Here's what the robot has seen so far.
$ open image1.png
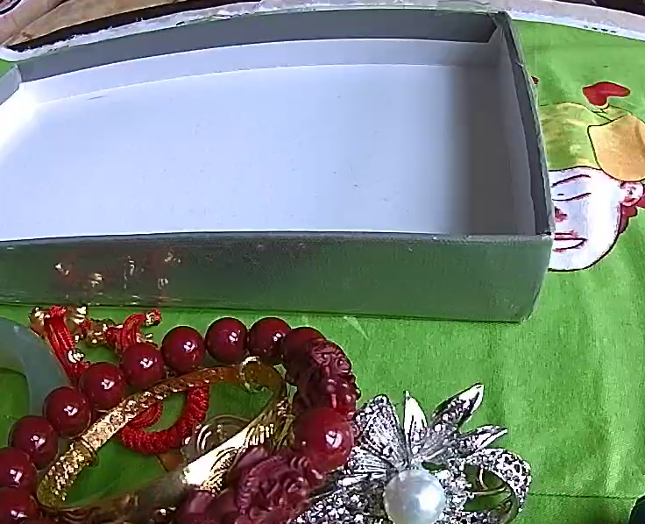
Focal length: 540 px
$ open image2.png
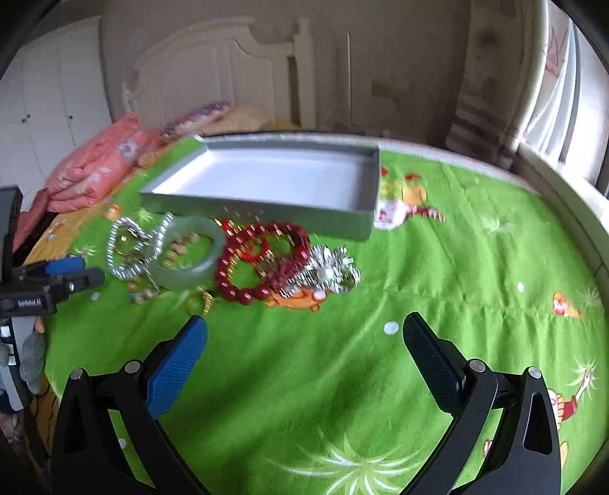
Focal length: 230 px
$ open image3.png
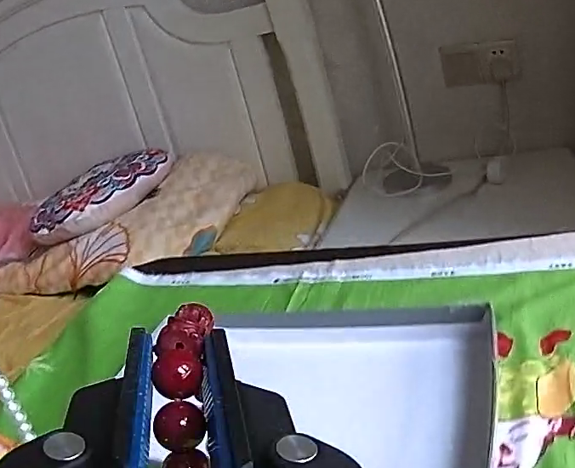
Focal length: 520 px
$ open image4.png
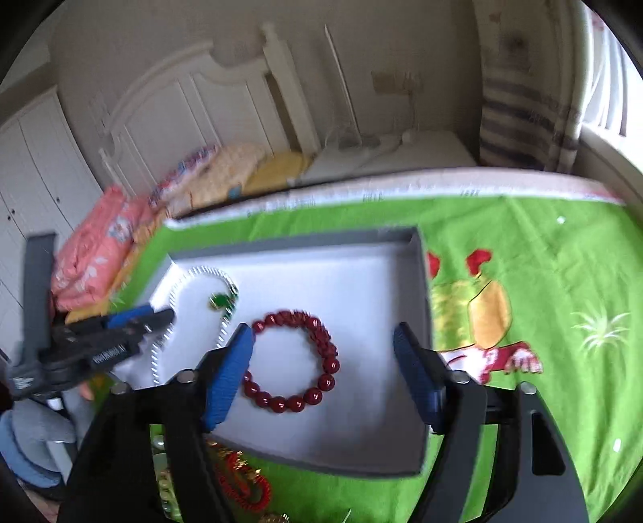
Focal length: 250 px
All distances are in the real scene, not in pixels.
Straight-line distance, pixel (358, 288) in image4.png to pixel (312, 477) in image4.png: 14.2 cm.
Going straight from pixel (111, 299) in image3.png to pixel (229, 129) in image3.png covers 76.5 cm.
